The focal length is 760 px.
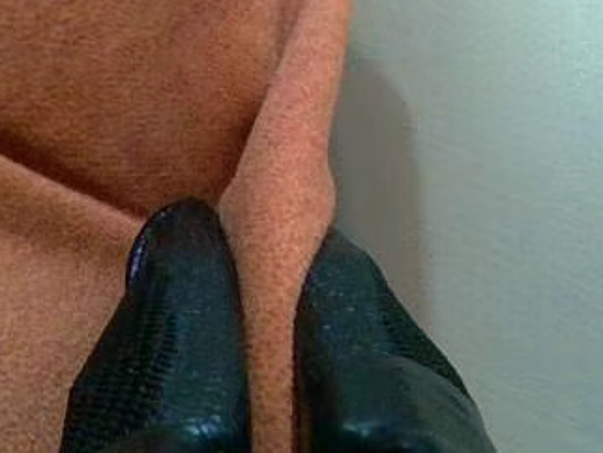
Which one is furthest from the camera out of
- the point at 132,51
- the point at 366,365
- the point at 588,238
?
the point at 588,238

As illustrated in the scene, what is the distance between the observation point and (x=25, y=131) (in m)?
0.084

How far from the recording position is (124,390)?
61 millimetres

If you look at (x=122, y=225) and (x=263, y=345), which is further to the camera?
(x=122, y=225)

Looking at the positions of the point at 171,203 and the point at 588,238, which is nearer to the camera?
the point at 171,203

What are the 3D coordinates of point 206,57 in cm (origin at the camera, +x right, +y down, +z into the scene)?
(-1.2, -2.1, 9.4)

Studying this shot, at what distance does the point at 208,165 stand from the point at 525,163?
0.227ft

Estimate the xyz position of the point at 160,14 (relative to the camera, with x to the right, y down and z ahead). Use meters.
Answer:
(-0.017, -0.025, 0.088)

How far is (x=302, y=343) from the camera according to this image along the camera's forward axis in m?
0.068

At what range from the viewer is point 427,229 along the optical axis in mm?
168

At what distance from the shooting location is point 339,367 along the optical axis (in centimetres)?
6.5

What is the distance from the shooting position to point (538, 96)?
14.1cm

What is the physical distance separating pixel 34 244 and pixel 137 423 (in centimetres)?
3.3

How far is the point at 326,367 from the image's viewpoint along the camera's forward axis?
0.213ft

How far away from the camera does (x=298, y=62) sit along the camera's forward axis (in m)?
0.094

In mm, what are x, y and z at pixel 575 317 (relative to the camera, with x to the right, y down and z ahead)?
(45, 15, 136)

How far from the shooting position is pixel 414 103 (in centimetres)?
17.2

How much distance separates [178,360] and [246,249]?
0.058 feet

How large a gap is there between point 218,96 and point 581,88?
2.72 inches

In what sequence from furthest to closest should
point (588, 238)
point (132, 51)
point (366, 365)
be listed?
point (588, 238), point (132, 51), point (366, 365)

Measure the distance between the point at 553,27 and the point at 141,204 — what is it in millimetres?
84

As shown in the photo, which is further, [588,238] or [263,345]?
[588,238]

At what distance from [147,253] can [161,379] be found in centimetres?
2.2
